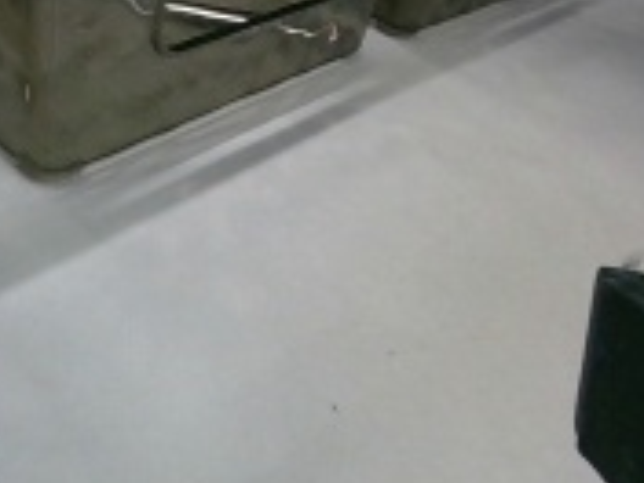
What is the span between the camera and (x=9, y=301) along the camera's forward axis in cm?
17.8

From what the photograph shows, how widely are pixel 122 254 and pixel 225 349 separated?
0.04 meters

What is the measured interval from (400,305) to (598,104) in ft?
0.53

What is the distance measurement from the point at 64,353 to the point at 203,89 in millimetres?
98

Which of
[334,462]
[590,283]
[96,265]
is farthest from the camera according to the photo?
[590,283]

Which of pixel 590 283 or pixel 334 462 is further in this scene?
pixel 590 283

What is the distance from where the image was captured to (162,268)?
0.655 feet

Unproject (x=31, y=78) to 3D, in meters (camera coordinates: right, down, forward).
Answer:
(-0.072, -0.040, 0.189)

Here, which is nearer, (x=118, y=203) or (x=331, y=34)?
(x=118, y=203)

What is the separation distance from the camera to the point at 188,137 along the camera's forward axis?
24.2cm

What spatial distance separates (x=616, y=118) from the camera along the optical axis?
32.2cm

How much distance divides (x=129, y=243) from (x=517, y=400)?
10.5 centimetres

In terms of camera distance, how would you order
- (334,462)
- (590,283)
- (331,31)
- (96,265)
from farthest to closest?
1. (331,31)
2. (590,283)
3. (96,265)
4. (334,462)

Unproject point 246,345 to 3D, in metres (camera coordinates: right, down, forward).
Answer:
(-0.018, 0.025, 0.189)

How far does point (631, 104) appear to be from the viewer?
33.6 centimetres

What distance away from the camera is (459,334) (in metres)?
0.21

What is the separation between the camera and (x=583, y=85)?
336 millimetres

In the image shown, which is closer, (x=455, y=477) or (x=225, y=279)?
(x=455, y=477)

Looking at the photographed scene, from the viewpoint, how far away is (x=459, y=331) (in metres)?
0.21

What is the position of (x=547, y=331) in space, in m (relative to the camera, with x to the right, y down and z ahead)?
(0.059, 0.024, 0.222)

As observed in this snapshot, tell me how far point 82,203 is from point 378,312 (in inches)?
3.31

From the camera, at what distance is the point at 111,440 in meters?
0.16

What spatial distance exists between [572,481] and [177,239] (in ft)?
0.37
